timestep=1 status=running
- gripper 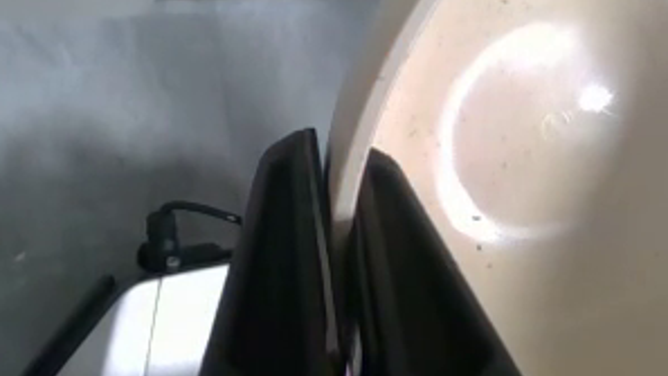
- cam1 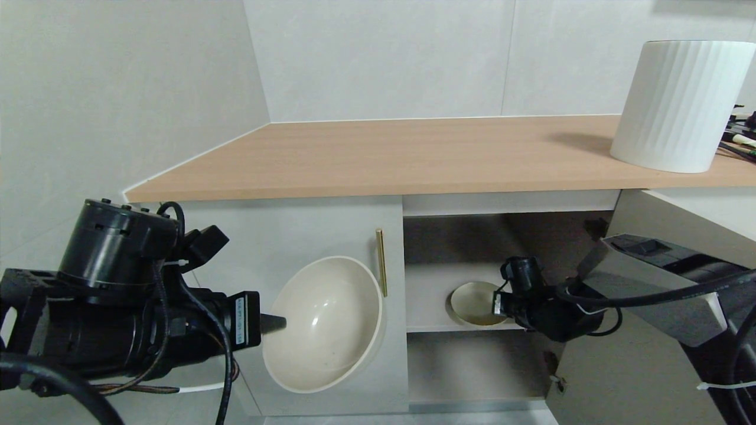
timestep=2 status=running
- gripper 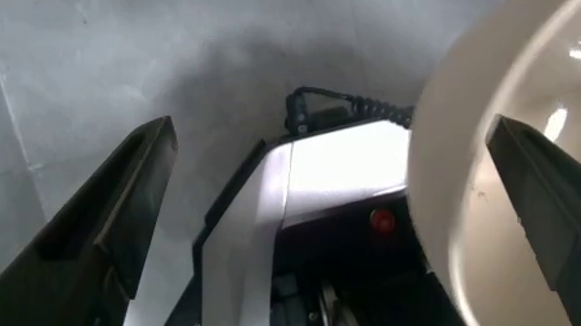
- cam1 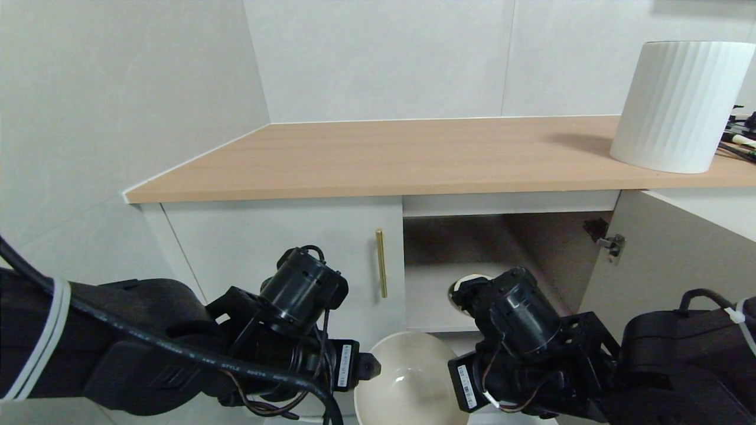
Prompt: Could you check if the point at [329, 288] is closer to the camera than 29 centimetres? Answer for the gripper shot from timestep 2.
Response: no

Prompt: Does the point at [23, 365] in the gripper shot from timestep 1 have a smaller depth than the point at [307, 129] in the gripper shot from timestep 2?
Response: no

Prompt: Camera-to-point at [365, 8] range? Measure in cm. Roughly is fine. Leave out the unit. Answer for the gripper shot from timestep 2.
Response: 66

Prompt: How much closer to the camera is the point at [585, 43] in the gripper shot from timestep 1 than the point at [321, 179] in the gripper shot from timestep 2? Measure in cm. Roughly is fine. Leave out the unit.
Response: 32

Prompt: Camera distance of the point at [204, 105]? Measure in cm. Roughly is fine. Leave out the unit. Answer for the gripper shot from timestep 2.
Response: 67

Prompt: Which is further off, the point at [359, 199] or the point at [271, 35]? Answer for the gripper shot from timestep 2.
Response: point at [271, 35]

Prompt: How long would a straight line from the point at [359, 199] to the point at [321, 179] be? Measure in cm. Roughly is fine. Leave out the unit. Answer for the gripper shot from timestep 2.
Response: 5

